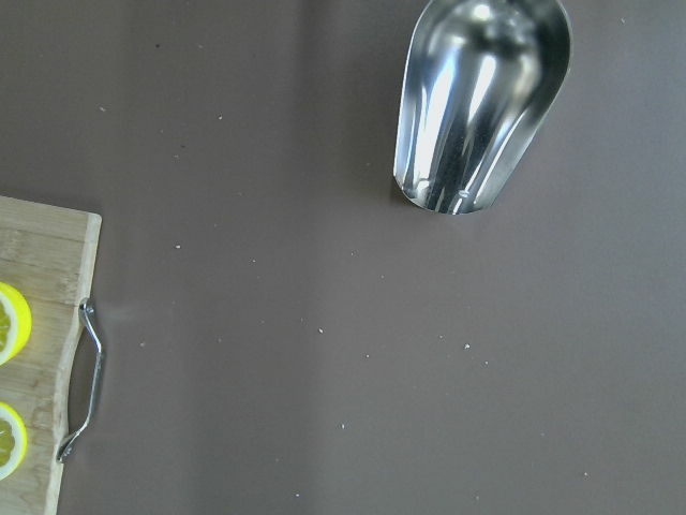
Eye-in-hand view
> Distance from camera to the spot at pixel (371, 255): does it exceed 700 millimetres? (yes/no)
no
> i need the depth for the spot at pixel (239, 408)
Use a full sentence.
Seen from the camera, the spot at pixel (239, 408) lies at a depth of 354 millimetres.
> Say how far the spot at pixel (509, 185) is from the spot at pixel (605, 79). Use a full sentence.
The Euclidean distance from the spot at pixel (509, 185) to the spot at pixel (605, 79) measures 96 millimetres.
